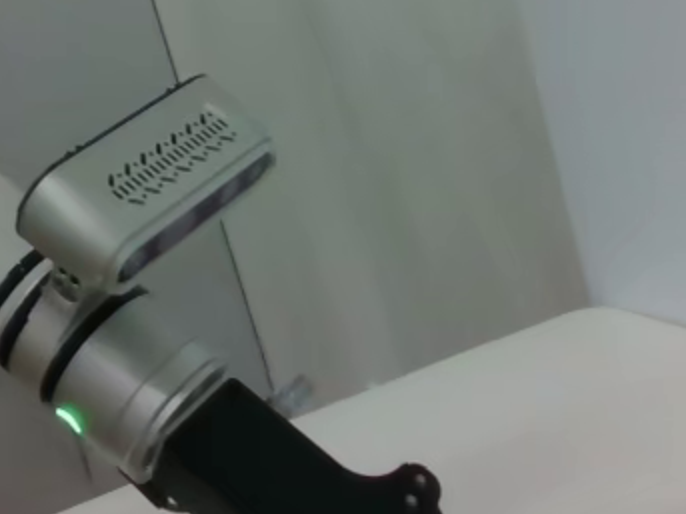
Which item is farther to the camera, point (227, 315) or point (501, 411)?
point (227, 315)

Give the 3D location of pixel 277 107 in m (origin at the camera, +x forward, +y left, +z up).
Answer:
(1.649, 0.090, 0.206)

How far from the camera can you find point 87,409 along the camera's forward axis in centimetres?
46.2

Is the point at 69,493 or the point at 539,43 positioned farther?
the point at 69,493

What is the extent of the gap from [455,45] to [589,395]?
1.687ft

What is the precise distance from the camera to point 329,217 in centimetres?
162.0

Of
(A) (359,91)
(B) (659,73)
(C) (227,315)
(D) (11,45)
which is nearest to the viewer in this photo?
(B) (659,73)

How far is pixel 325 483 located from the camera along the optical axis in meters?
0.45

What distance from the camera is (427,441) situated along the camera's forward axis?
753 mm

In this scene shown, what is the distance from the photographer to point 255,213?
1.88m

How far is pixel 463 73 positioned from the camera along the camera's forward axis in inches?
46.88

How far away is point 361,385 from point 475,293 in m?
0.43

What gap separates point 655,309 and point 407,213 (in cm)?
57.2

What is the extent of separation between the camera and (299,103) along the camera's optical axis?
1.58 metres

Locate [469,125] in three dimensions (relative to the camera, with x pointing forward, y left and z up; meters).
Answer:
(1.213, -0.126, 0.132)

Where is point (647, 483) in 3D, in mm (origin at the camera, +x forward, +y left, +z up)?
(642, -156, -116)

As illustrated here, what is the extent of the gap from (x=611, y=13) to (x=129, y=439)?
48.0 cm

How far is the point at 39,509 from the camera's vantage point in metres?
1.96

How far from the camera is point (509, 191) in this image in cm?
119.0

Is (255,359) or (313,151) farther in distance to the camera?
(255,359)

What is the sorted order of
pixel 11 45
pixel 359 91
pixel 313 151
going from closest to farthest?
pixel 359 91 < pixel 313 151 < pixel 11 45

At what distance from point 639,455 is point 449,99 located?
2.042 ft

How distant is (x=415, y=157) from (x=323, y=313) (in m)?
0.48
